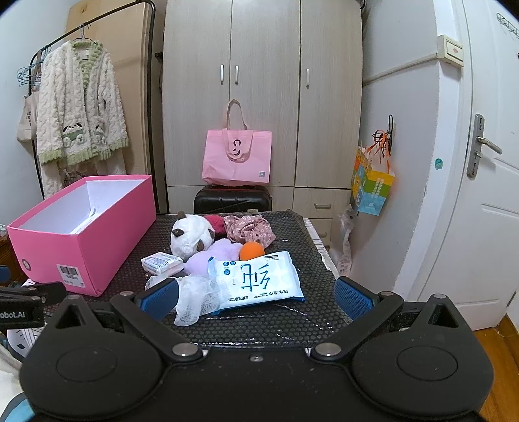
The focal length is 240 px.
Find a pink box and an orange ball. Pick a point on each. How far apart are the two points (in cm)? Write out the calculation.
Pink box: at (76, 238), depth: about 25.2 cm
Orange ball: at (251, 249), depth: about 38.1 cm
Difference in the image plane: about 22.7 cm
Depth difference = 38.1 - 25.2 = 12.9 cm
Total distance = sqrt(difference in the image plane^2 + depth difference^2) = sqrt(22.7^2 + 12.9^2) = 26.1 cm
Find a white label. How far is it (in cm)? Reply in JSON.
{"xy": [71, 276], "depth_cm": 27.9}
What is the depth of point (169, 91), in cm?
103.3
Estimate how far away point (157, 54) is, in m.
1.13
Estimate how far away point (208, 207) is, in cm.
108.9
